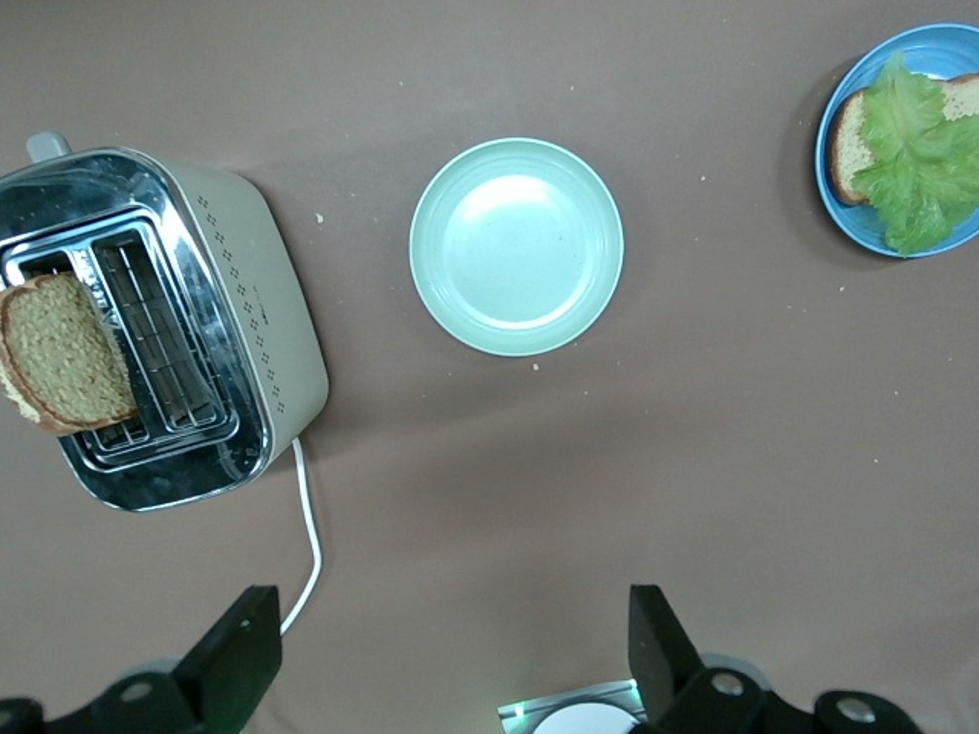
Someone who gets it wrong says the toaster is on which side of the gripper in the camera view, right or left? Right
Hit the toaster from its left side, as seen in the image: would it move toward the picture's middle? Yes
